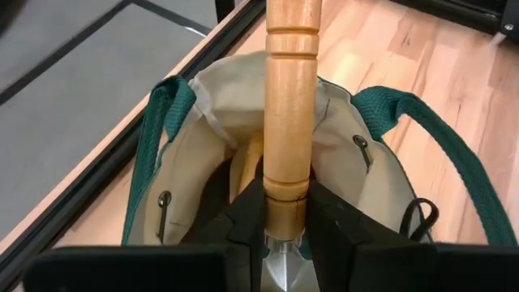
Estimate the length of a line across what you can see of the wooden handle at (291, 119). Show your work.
Real span ≈ 1.6 cm
Edges: (264, 119), (313, 120)
Span in the image = sqrt((313 - 264)^2 + (120 - 119)^2) = 49 px
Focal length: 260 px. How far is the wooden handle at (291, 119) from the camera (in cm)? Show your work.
Distance from the camera = focal length * real span / span in the image = 260 * 1.6 / 49 = 8.5 cm
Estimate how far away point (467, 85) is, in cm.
33.7
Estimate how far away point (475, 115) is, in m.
0.32
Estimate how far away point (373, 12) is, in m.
0.40
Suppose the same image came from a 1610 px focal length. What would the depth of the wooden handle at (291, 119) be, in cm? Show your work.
Distance from the camera = focal length * real span / span in the image = 1610 * 1.6 / 49 = 52.6 cm
